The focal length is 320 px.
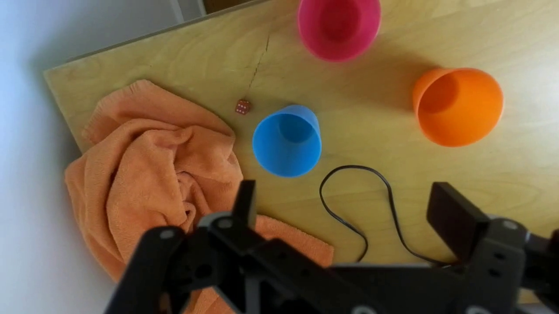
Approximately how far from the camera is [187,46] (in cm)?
41.7

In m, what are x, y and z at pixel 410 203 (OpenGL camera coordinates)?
(0.179, -0.063, -0.439)

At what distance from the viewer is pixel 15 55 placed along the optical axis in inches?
18.18

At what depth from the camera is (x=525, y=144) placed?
0.382 meters

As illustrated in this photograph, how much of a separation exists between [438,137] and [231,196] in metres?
0.277

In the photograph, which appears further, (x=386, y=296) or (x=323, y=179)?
(x=323, y=179)

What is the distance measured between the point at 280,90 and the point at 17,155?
0.371 m

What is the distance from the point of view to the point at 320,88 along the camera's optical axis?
0.404m

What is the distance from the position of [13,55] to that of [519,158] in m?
0.688

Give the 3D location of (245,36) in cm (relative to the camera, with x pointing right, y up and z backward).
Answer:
(-4.2, 15.0, -39.8)

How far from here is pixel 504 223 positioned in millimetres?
115

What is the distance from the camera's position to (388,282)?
0.089 metres

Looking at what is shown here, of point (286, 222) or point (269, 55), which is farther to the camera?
point (286, 222)

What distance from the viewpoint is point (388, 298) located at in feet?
0.272

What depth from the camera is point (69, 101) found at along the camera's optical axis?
0.482 m

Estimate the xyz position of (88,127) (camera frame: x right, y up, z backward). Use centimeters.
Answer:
(-28.5, 4.5, -48.4)

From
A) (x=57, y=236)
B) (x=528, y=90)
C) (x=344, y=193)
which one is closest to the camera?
(x=528, y=90)

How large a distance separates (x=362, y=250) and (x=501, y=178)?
0.208 meters

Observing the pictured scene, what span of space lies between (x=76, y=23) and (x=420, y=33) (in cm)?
58.3

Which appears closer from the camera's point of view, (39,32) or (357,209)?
(357,209)

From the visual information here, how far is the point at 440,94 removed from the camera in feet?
1.242

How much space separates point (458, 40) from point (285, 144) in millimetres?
233

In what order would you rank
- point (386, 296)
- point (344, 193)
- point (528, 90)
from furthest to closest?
1. point (344, 193)
2. point (528, 90)
3. point (386, 296)
